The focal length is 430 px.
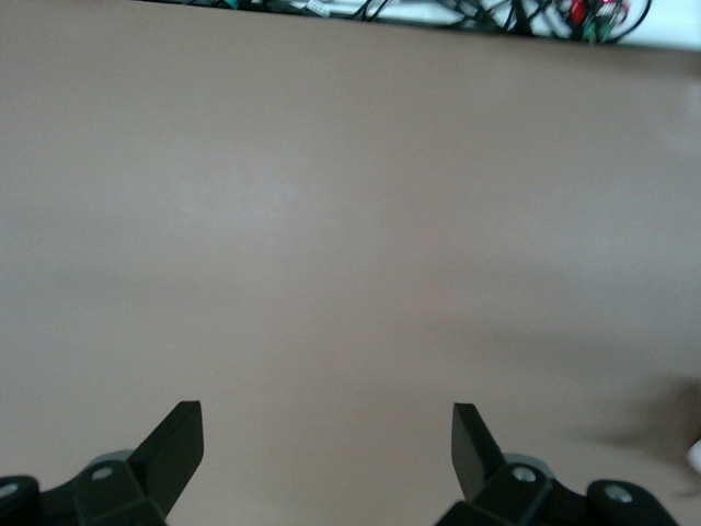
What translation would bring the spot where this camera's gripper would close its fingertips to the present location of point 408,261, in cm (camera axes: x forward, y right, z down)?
(38.6, 8.0, -7.0)

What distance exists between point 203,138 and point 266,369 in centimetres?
32.2

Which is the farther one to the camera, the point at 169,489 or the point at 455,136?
the point at 455,136

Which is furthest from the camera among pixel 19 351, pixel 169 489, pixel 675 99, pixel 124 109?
pixel 19 351

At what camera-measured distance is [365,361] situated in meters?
0.56

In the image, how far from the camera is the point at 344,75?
541mm

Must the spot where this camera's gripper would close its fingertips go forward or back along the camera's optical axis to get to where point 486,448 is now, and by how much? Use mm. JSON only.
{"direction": "back", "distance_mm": 47}

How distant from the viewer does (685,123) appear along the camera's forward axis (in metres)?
0.51

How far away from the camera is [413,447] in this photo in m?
0.57

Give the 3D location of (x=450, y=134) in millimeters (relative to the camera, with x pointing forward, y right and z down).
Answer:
(534, 122, -168)

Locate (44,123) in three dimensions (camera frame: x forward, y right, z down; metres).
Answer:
(0.582, -0.428, -0.200)

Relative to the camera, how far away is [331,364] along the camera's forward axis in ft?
1.87

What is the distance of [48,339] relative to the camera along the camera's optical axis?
0.60 m

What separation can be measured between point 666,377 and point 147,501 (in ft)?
2.06

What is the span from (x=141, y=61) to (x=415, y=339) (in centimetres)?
51.9

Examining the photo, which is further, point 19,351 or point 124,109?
point 19,351

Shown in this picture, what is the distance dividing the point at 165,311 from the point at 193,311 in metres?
0.04

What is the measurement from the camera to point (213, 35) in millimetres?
553

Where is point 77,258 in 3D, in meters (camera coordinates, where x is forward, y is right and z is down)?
(0.592, -0.389, -0.014)

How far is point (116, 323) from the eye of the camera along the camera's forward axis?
0.59 meters

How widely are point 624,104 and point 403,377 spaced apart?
17.20 inches

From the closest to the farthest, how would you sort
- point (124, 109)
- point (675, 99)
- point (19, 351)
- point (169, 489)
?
point (169, 489)
point (675, 99)
point (124, 109)
point (19, 351)

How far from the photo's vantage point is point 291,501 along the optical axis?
1.930 feet

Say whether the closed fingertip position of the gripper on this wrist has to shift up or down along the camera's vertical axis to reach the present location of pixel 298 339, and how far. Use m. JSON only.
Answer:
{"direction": "down", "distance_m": 0.034}

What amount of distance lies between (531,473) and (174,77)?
618 mm

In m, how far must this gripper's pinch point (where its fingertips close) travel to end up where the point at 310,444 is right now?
0.46

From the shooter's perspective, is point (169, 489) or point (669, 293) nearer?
point (169, 489)
